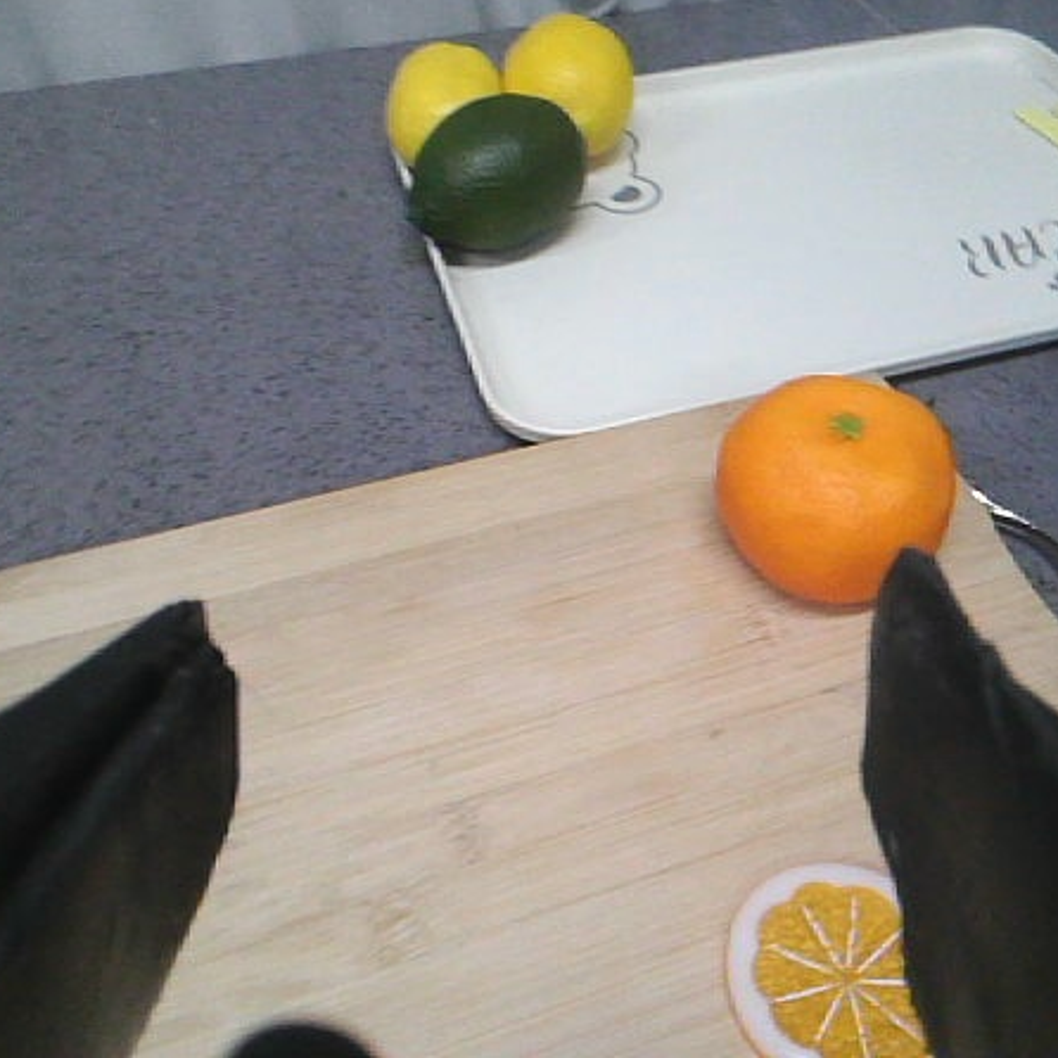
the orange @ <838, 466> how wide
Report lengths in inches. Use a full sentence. A gripper closing on the orange @ <838, 466> needs an opening of about 2.8 inches.
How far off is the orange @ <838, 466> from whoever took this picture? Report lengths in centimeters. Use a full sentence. Measured from the camera, the orange @ <838, 466> is 34.7 centimeters away.
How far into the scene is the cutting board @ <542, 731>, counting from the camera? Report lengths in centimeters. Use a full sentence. The z-distance from the camera to the cutting board @ <542, 731> is 34.1 centimeters.
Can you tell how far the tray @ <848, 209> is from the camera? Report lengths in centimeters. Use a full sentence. From the viewpoint of this photo, the tray @ <848, 209> is 56.3 centimeters away.
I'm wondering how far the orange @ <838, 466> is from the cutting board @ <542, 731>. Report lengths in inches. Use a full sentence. The estimated distance from the orange @ <838, 466> to the cutting board @ <542, 731> is 4.6 inches.
